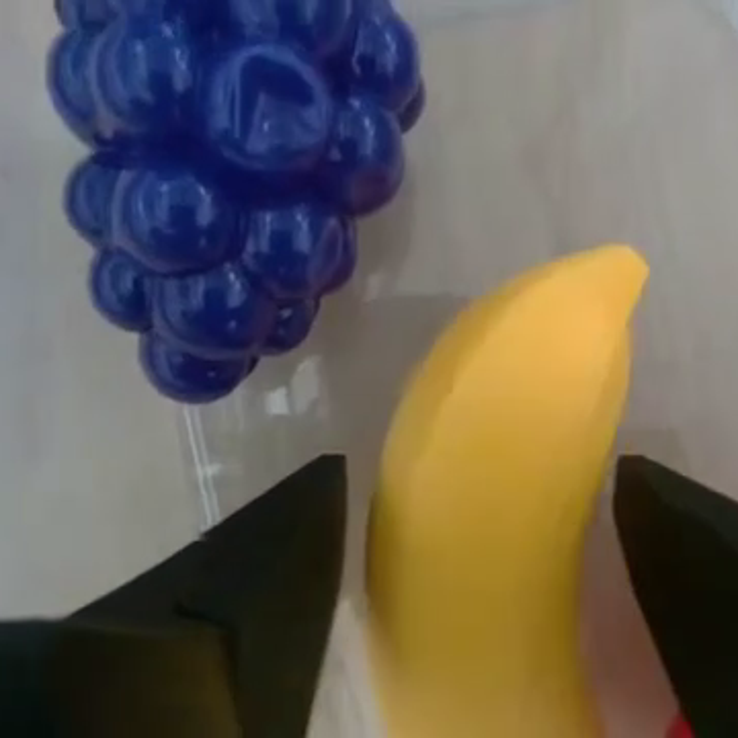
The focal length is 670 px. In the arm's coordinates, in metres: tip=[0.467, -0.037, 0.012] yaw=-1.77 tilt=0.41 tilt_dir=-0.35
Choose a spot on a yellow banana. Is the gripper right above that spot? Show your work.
Yellow banana: pixel (513, 400)
Spot straight below the gripper: (487, 491)
Error right in the image ≈ 0.001 m
Error up in the image ≈ 0.015 m
Image right, in the arm's axes = (cos(yaw), sin(yaw)) = (cos(-1.77), sin(-1.77)) = (-0.198, -0.980)
Image up, in the arm's axes = (-sin(yaw), cos(yaw)) = (0.980, -0.198)
Move = error right · image right + error up · image up = 0.001 · (-0.198, -0.980) + 0.015 · (0.980, -0.198) = (0.015, -0.004) m
New position = tip + move = (0.467, -0.037) + (0.015, -0.004) = (0.482, -0.041) m
Distance to move = √(0.015² + (-0.004)²) = 0.016 m
Lined up (within 0.02 m)? 0.016 < 0.02, so yes
